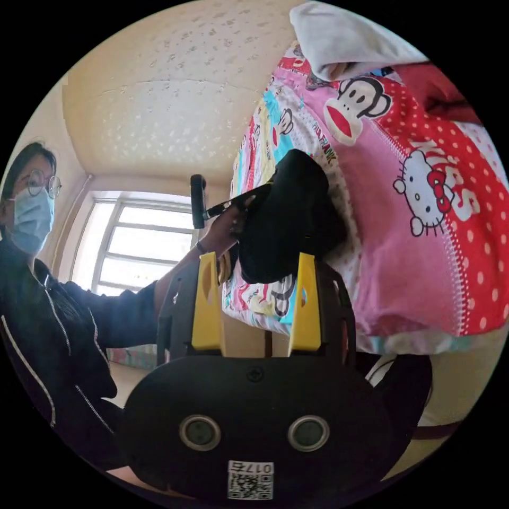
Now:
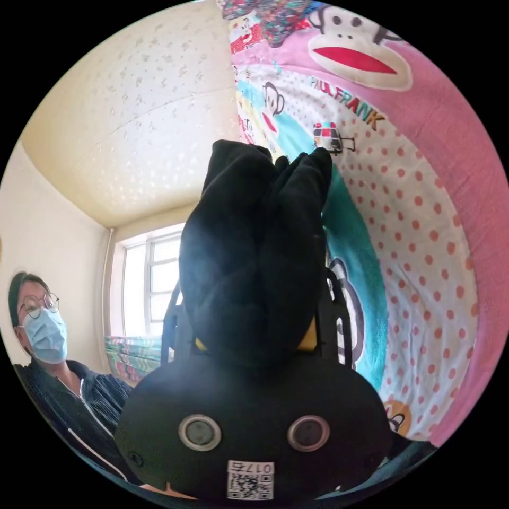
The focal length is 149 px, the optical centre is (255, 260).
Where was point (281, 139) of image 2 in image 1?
[277, 152]
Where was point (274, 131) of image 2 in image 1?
[275, 145]
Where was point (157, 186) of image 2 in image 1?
[151, 149]
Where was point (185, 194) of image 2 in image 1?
[172, 167]
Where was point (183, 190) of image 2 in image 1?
[171, 162]
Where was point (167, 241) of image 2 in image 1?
[137, 206]
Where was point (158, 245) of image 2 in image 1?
[127, 207]
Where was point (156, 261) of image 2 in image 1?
[120, 222]
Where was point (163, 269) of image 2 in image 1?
[125, 232]
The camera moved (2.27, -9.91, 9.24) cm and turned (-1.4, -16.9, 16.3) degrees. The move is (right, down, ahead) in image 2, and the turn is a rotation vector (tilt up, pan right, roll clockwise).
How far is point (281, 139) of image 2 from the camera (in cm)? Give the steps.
Same point in image 1: (277, 152)
Lens distortion: too large to triangulate
Estimated depth ≈ 27.2 cm
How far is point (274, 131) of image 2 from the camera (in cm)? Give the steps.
Same point in image 1: (275, 145)
Lens distortion: too large to triangulate
Estimated depth ≈ 28.7 cm
